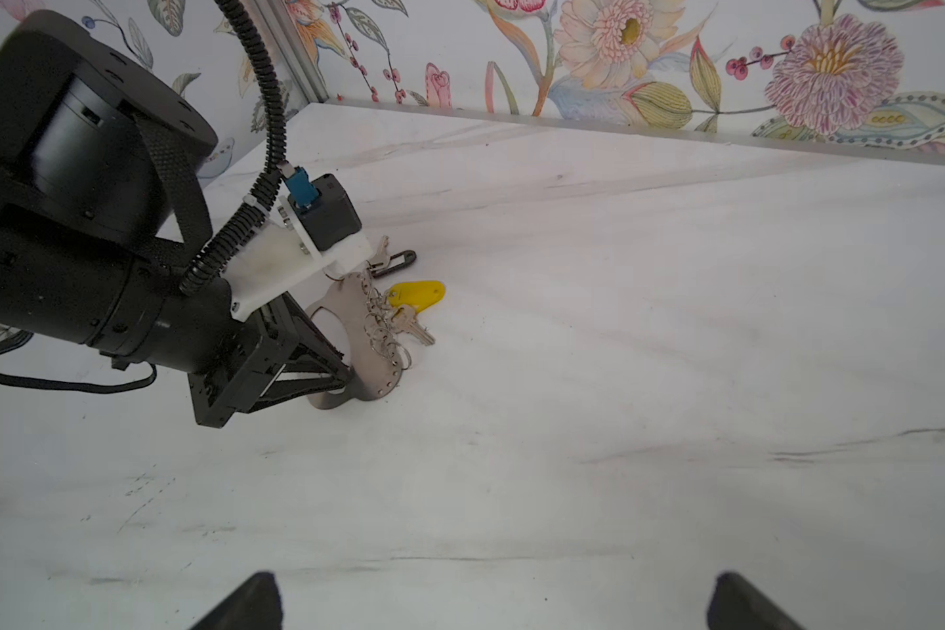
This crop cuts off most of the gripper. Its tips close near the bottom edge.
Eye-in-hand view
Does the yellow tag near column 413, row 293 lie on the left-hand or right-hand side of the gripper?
left
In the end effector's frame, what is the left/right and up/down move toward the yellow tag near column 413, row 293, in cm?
7 left, then 5 down
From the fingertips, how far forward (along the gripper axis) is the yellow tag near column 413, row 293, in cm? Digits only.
31
